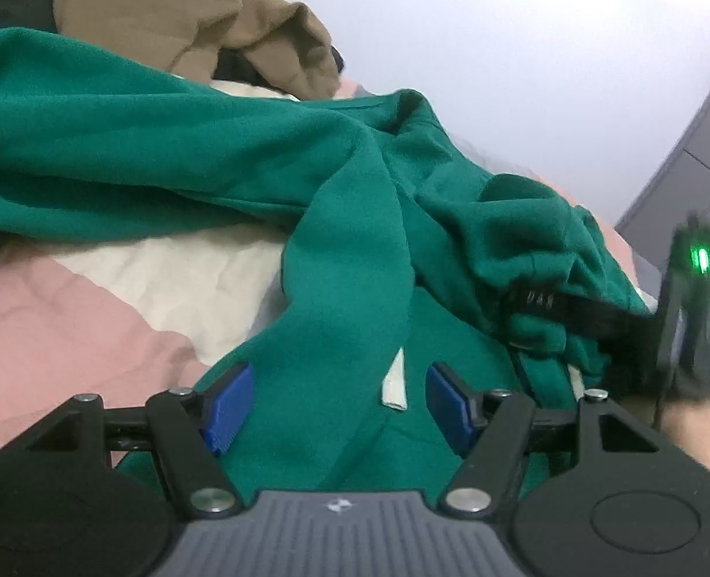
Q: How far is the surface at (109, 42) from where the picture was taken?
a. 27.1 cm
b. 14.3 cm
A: a.
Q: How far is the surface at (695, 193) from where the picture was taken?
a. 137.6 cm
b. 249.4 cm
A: a.
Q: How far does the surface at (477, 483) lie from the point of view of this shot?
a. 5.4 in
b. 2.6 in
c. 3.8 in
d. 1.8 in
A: b.
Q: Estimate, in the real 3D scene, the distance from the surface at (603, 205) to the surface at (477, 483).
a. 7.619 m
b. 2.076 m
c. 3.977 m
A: b.
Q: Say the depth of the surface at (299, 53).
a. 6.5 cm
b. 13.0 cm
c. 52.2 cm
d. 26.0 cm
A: c.
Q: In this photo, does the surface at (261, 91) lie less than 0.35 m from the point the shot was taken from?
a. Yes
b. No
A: b.
